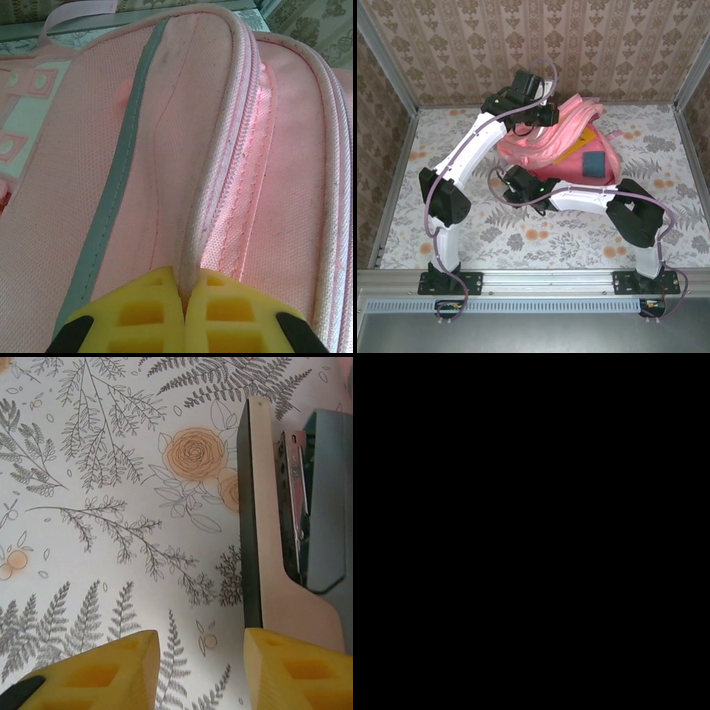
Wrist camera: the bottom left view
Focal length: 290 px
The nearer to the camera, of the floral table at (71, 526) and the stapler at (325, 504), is the stapler.
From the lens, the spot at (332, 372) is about 0.195 m away.
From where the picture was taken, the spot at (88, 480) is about 0.191 m away.
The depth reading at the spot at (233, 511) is 0.175 m.
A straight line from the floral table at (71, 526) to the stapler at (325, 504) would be 0.147 m long.
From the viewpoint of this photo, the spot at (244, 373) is 0.202 m away.
